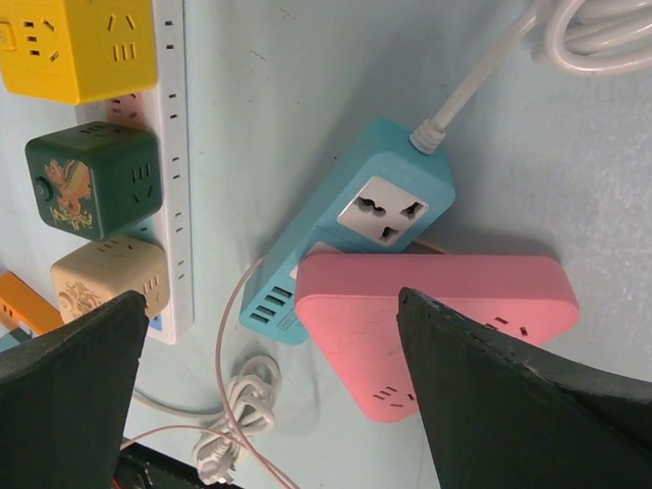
<question>Held up as a printed transparency and seen from its printed side, which side of the yellow cube @ 75,45 would the pink power strip be on, left or right?</question>
<answer>Right</answer>
<question>In a Ken Burns effect going from the yellow cube @ 75,45 to the pink power strip, does the view drift left or right?</question>
<answer>Right</answer>
<question>Pushing the plug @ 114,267 leftward: does that bring it nearer the image centre?</question>
<answer>No</answer>
